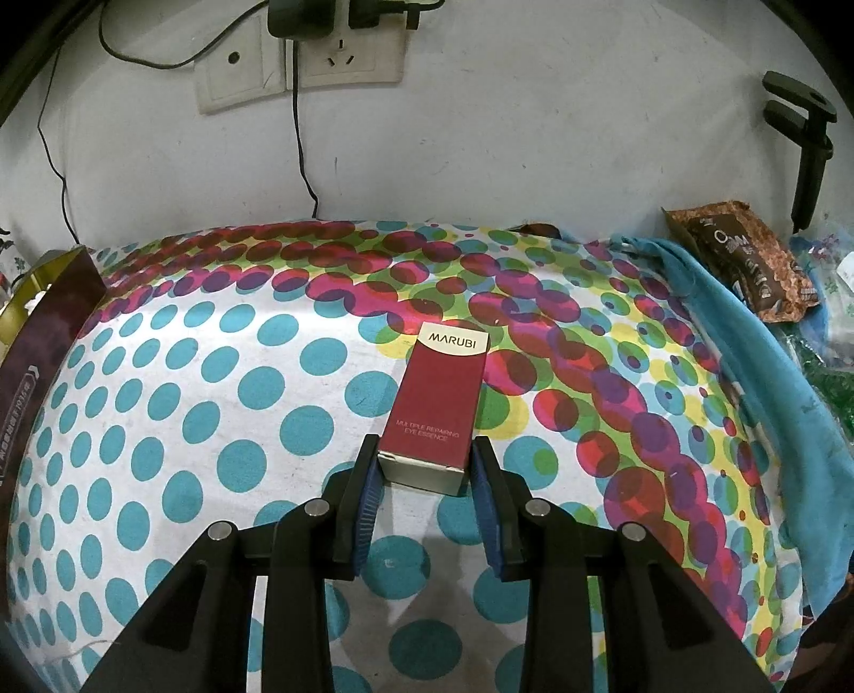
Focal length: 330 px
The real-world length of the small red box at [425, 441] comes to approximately 65 mm.
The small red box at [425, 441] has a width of 28 mm.
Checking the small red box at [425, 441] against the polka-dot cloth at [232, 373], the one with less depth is the small red box.
